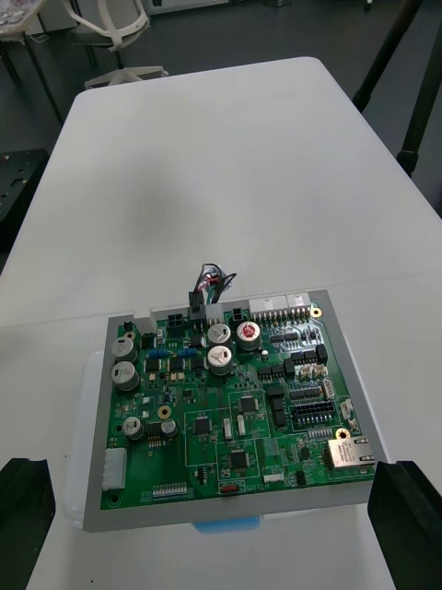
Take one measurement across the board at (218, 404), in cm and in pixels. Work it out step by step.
Physical size: about 17.2 cm
Edge pixels: (110, 415), (348, 391)
Apparent size = sqrt((348 - 110)^2 + (415 - 391)^2) = 239 px
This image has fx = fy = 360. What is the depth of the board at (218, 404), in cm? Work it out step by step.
Depth = focal length * physical size / apparent size = 360 * 17.2 / 239 = 25.9 cm
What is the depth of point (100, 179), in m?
0.76
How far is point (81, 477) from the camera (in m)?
0.27
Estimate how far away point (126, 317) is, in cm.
31.5
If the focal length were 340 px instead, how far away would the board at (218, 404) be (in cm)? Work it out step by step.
Depth = focal length * physical size / apparent size = 340 * 17.2 / 239 = 24.5 cm
